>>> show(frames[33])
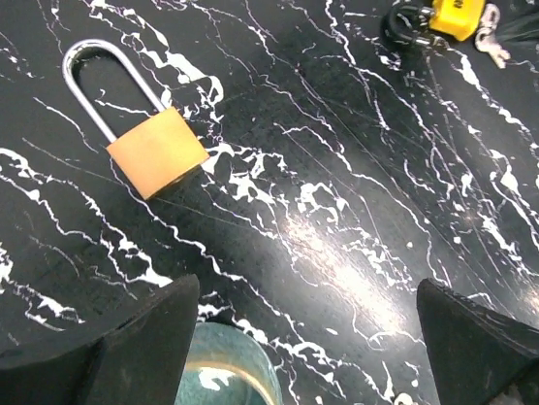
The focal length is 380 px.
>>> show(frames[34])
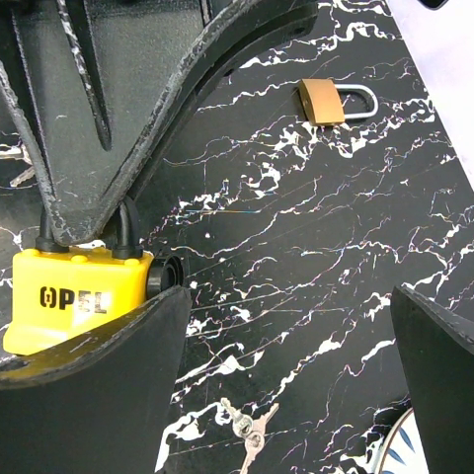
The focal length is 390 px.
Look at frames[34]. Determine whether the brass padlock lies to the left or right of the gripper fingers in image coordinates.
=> Right.
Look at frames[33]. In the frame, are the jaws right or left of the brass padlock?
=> Right.
